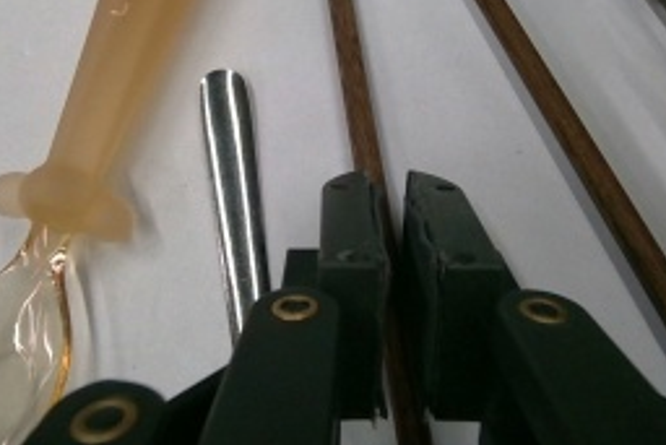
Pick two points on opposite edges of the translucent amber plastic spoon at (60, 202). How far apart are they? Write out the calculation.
Physical size ≈ 2.5 cm
Edges: (5, 175), (126, 235)
Apparent size = √((126 − 5)² + (235 − 175)²) = 135 px
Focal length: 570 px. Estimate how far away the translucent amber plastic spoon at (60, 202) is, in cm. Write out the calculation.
Distance from the camera = focal length × physical size / apparent size = 570 × 2.5 / 135 = 10.6 cm
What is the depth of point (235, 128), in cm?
12.0
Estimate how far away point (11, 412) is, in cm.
10.1
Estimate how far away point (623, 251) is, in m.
0.111
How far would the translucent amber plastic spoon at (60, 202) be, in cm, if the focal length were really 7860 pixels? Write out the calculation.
Distance from the camera = focal length × physical size / apparent size = 7860 × 2.5 / 135 = 145.6 cm
